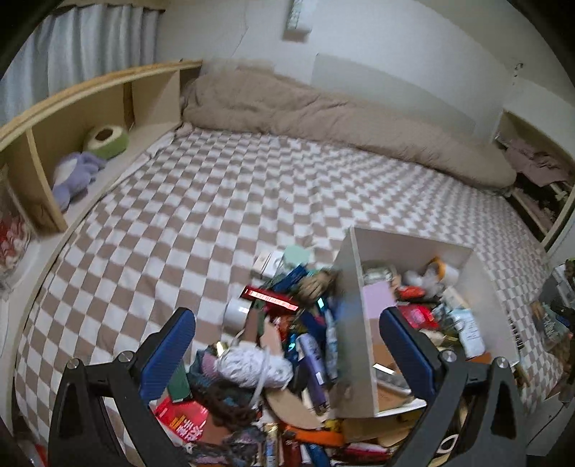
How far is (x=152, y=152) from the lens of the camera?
56.9 centimetres

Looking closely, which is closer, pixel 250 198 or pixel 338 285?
pixel 338 285

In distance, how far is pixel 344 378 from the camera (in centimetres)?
23.9

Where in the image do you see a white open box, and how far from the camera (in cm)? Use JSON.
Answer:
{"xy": [410, 244], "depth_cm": 33.9}

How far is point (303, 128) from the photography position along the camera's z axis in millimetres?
811

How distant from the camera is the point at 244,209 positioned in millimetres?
484

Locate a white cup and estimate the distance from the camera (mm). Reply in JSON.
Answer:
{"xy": [235, 314], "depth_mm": 274}

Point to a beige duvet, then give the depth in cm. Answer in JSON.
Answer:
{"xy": [322, 111], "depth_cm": 81.2}

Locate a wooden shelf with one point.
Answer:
(71, 119)

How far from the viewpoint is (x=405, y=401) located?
0.201 metres

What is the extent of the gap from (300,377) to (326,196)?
454 mm

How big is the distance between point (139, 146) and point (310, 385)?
0.812 metres

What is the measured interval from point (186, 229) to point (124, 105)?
0.780 meters

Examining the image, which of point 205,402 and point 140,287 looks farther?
point 140,287

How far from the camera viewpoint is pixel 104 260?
30.3 cm

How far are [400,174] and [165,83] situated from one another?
1.029 metres

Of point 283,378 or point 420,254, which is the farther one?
point 420,254

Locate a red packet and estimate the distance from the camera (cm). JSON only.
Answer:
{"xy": [271, 297], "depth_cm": 31.7}

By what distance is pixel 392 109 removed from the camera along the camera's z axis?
871 millimetres

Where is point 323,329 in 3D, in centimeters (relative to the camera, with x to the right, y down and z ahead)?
(5.5, 11.6, 29.4)

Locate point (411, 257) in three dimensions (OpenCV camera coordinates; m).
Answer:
(0.232, 0.019, 0.359)

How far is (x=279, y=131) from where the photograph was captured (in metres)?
0.809

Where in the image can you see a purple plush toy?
(74, 175)
